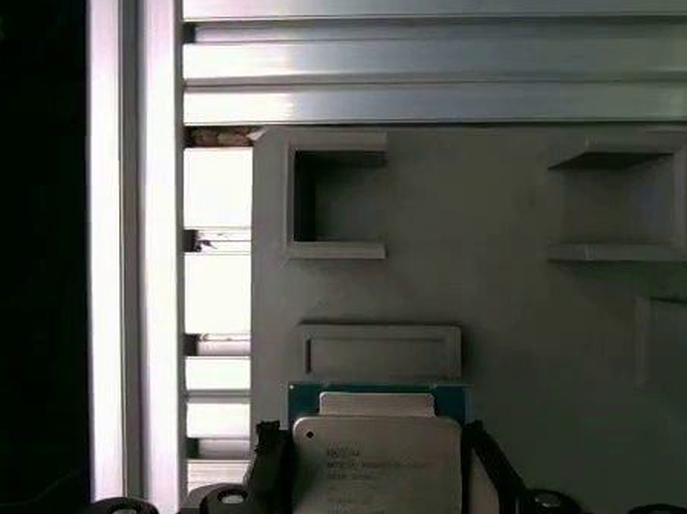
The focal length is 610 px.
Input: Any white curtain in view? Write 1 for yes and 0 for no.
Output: 0
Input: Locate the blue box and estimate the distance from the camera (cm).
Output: This photo doesn't show any blue box.
Input: How far from the camera would you say pixel 181,488 is?
Output: 23.5 cm or so.
Input: From the camera, how far is the cpu?
Output: Maybe 15.3 cm.
